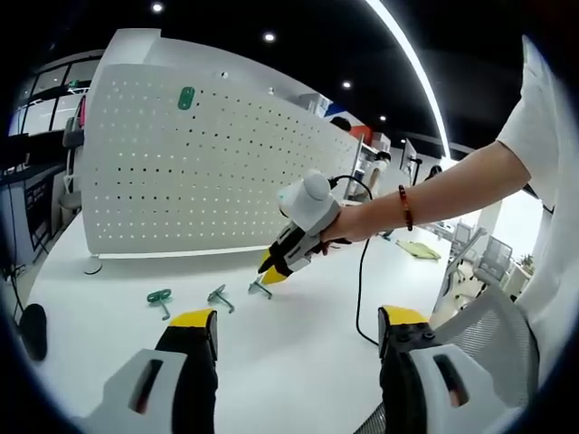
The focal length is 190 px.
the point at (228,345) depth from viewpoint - 20.0 cm
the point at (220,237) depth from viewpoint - 40.6 cm
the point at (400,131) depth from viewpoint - 410.4 cm
